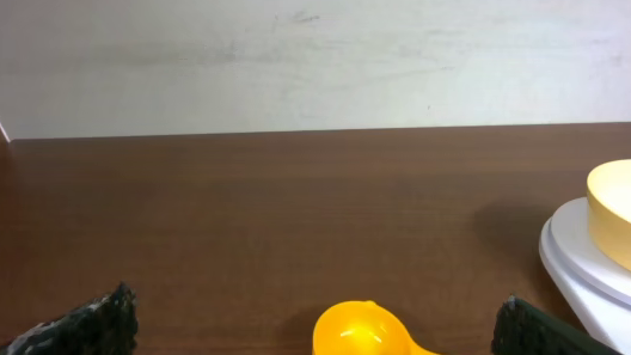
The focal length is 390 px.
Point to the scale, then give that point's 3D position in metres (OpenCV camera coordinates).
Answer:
(577, 267), at (0.202, 0.069, 0.292)

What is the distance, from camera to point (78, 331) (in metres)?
0.074

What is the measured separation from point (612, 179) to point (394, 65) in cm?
33.1

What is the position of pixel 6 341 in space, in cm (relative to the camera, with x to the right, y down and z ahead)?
(-24.0, 12.8, 30.3)

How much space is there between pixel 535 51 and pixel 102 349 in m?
0.635

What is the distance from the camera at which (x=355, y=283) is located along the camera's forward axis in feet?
1.102

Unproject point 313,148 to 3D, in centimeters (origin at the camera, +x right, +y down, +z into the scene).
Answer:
(-0.2, -4.2, 57.0)

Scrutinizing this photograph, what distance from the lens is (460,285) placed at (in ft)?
1.074

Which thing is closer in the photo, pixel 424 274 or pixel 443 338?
pixel 443 338

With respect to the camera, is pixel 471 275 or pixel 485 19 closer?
pixel 471 275

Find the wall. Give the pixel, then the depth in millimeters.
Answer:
(296, 46), 564 millimeters

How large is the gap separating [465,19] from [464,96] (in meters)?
0.111

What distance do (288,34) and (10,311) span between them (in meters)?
0.450

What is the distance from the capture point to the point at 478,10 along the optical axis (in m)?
0.530

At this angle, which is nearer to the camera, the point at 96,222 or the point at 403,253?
the point at 403,253

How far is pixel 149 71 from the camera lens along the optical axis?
1.941 feet

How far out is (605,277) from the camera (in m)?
0.277

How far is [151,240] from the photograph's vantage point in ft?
1.324

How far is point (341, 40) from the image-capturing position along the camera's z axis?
0.558 m
